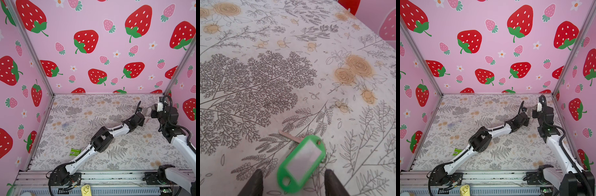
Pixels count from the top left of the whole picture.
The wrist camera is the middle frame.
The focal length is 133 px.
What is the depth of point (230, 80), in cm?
14.2
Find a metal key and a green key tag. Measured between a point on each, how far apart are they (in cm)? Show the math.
Metal key: pixel (289, 136), depth ~ 12.1 cm
Green key tag: pixel (302, 164), depth ~ 10.8 cm
Difference across the image ~ 2.1 cm
Depth difference = 12.1 - 10.8 = 1.3 cm
Total distance = sqrt(difference across the image**2 + depth difference**2) = sqrt(2.1**2 + 1.3**2) = 2.5 cm
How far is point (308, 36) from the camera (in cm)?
21.9
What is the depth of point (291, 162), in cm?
10.7
